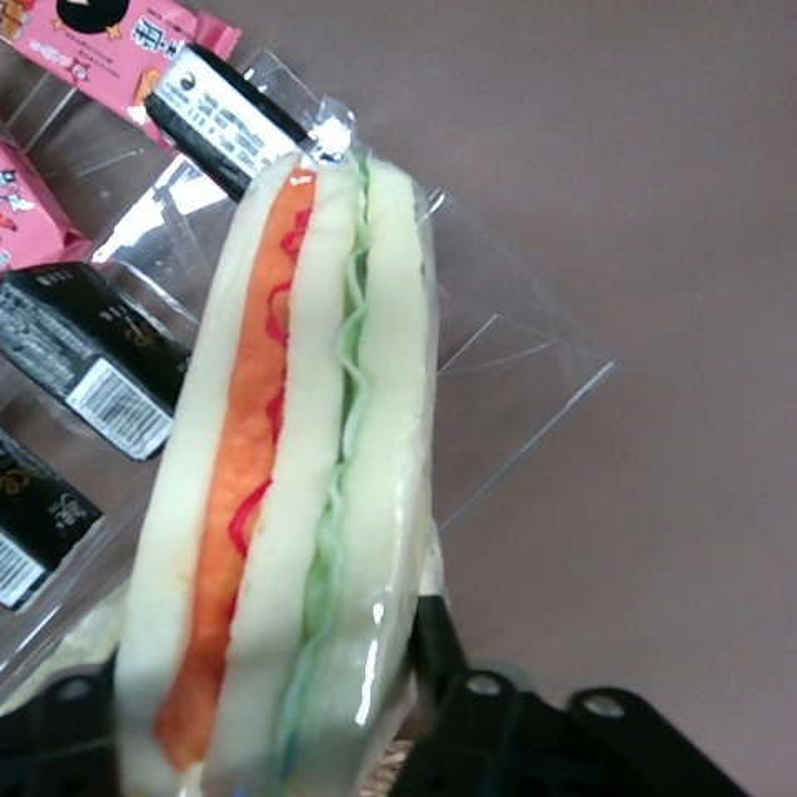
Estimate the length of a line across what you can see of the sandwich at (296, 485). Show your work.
Actual size ≈ 5.4 cm
Endpoints: (164, 458), (430, 513)
Size in the image = √((430 - 164)² + (513 - 458)²) = 272 px
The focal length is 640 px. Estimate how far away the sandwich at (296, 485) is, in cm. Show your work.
Distance = focal length · actual size / size in the image = 640 · 5.4 / 272 = 12.7 cm
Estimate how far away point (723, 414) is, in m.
0.347
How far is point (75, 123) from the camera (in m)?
0.320
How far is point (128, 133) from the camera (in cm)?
32.0
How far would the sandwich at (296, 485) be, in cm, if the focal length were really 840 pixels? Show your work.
Distance = focal length · actual size / size in the image = 840 · 5.4 / 272 = 16.7 cm
